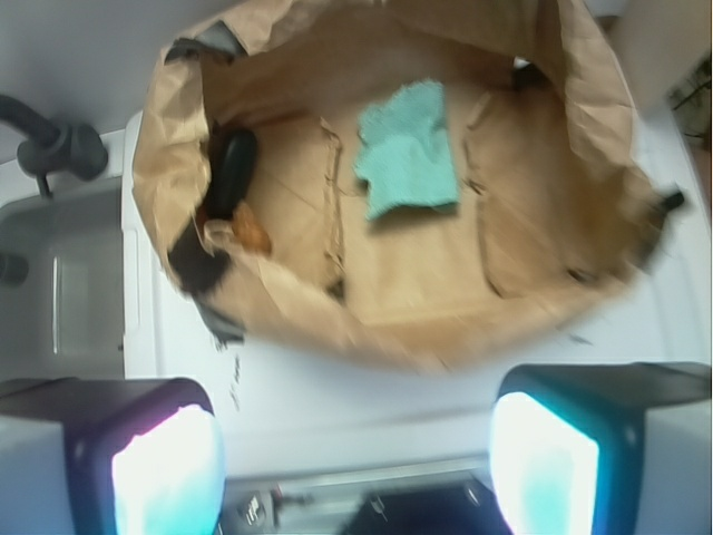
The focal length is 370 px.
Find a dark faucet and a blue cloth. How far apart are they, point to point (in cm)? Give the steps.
Dark faucet: pixel (50, 146), depth ≈ 26.9 cm
Blue cloth: pixel (408, 148), depth ≈ 25.8 cm
Offset across the image ≈ 27.5 cm
Depth offset = 26.9 - 25.8 = 1.1 cm
Distance = sqrt(offset across the image^2 + depth offset^2) = sqrt(27.5^2 + 1.1^2) = 27.5 cm
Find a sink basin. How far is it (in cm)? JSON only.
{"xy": [66, 291], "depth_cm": 29.6}
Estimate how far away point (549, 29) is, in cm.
19.0
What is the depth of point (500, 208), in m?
0.263
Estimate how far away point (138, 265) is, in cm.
28.3
